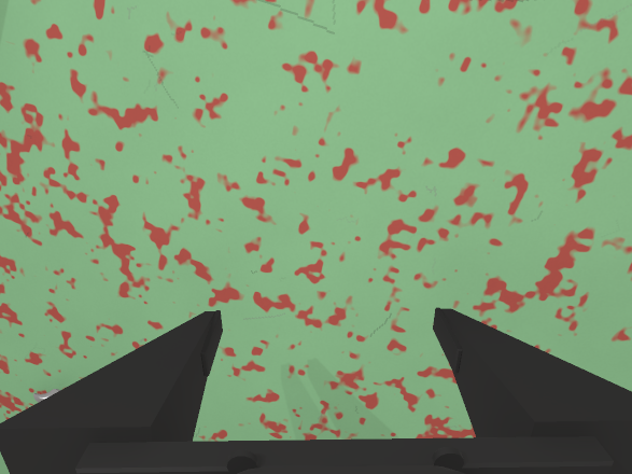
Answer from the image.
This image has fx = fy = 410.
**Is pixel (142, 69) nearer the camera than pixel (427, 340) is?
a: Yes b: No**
a

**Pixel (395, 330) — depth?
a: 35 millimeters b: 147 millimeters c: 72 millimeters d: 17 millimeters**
b

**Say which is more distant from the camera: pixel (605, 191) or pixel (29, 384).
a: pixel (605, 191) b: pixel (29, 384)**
b

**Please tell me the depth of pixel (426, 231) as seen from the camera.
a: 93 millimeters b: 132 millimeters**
b

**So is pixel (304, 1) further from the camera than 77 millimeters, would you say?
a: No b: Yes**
b

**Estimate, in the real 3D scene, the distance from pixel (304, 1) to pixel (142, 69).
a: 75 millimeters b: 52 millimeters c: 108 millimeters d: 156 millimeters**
b

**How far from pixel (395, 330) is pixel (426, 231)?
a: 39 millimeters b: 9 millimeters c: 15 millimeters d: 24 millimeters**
a

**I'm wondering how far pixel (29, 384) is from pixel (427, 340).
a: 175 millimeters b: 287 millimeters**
a

